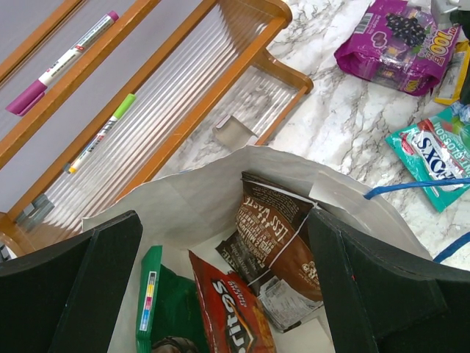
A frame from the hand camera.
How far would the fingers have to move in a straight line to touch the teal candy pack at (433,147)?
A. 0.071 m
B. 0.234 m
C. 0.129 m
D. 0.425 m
D. 0.425 m
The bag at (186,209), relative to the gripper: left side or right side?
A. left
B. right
A. left
